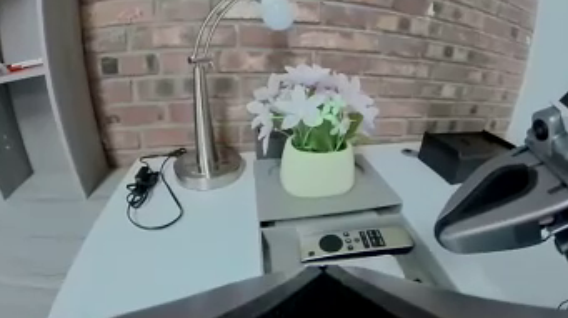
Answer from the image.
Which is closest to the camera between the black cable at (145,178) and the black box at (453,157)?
The black cable.

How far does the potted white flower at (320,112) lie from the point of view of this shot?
31.8 centimetres.

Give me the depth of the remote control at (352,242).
35.2 centimetres.

